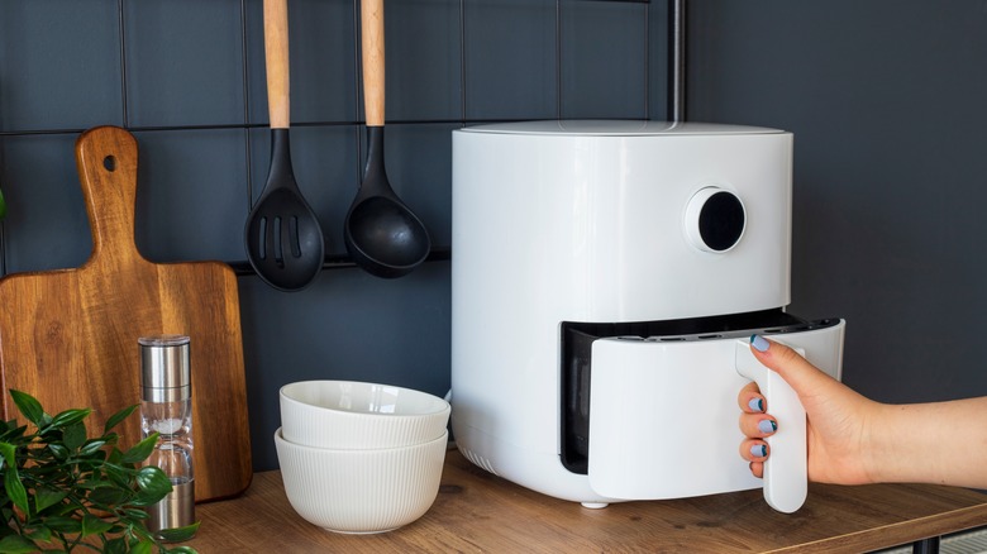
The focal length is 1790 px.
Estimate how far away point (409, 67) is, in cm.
167.8
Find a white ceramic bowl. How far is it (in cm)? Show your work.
Pixel: (361, 483)
Edge pixels: (285, 485), (438, 483)
Size in the image = √((438 − 285)² + (485 − 483)²) = 153 px
Actual size ≈ 12.3 cm
Distance = focal length × actual size / size in the image = 1790 × 12.3 / 153 = 143.9 cm
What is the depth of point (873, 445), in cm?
144.6
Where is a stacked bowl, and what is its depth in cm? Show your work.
Pixel: (361, 453)
Edge pixels: (275, 442), (442, 463)
Size in the image = √((442 − 275)² + (463 − 442)²) = 168 px
Actual size ≈ 13.6 cm
Distance = focal length × actual size / size in the image = 1790 × 13.6 / 168 = 144.9 cm
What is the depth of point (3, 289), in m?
1.44
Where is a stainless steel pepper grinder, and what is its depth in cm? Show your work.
Pixel: (168, 424)
Edge pixels: (163, 335), (173, 528)
Size in the image = √((173 − 163)² + (528 − 335)²) = 193 px
Actual size ≈ 15.5 cm
Distance = focal length × actual size / size in the image = 1790 × 15.5 / 193 = 143.8 cm
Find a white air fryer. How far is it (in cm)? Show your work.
Pixel: (623, 307)
Edge pixels: (581, 122), (668, 497)
Size in the image = √((668 − 581)² + (497 − 122)²) = 385 px
Actual size ≈ 31.4 cm
Distance = focal length × actual size / size in the image = 1790 × 31.4 / 385 = 146.0 cm
